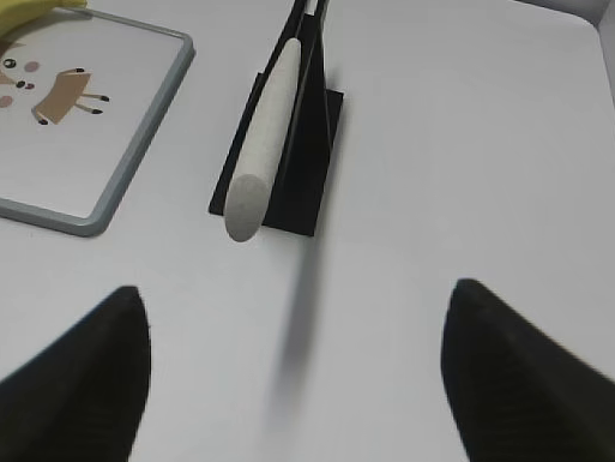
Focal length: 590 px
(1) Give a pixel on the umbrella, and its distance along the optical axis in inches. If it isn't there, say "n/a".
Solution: n/a
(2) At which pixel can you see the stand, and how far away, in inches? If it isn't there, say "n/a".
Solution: x=312, y=163, 18 in
